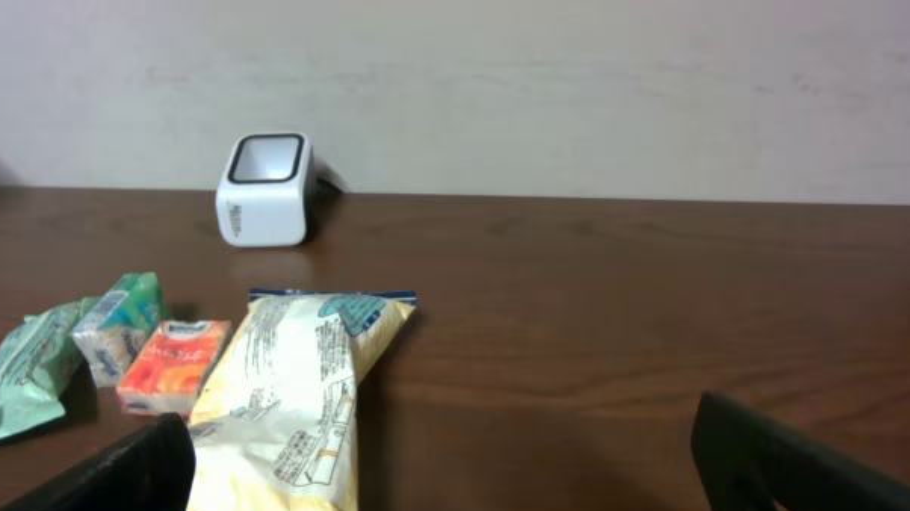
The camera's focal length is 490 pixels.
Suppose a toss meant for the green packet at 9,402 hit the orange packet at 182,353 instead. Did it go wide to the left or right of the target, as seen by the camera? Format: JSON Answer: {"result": "right"}
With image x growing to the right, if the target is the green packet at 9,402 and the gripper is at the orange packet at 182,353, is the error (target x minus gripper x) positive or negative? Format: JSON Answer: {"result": "negative"}
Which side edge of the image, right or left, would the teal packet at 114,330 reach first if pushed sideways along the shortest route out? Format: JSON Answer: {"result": "left"}
